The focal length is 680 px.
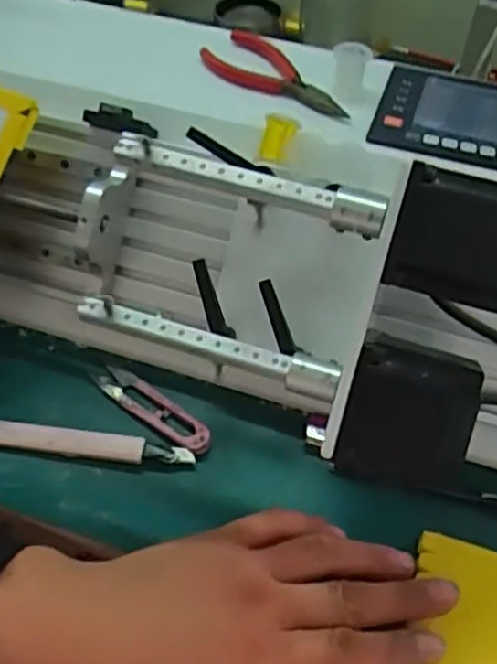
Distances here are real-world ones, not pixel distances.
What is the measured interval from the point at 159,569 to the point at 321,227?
0.21m

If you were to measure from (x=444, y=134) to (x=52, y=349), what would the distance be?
0.31 metres

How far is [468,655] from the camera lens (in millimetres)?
366

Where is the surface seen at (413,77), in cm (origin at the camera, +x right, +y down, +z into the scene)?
(11.7, -18.1, 46.9)

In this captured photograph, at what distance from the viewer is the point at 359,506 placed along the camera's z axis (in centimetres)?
42.8

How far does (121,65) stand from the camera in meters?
0.53

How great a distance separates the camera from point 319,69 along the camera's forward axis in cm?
46.9

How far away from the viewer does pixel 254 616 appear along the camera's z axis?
34.7 cm

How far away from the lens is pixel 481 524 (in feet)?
1.39

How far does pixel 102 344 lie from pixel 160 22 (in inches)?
10.00

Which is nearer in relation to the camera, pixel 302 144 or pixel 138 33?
pixel 302 144

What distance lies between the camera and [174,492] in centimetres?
42.7

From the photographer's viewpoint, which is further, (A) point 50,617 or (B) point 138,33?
(B) point 138,33

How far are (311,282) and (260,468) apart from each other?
12.2 cm

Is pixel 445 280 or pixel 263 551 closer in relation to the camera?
pixel 445 280

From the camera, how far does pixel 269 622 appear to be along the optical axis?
13.75 inches

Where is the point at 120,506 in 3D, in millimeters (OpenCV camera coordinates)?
(-78, 105, 425)

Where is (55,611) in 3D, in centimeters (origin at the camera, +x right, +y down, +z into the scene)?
(-9.3, 13.3, 34.2)

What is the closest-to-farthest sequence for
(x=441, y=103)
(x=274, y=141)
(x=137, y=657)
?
(x=137, y=657), (x=274, y=141), (x=441, y=103)

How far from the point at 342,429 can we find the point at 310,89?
258 millimetres

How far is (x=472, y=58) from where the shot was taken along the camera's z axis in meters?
0.54

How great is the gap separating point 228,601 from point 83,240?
0.22 meters

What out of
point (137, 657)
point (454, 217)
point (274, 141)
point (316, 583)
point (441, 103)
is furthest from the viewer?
point (441, 103)
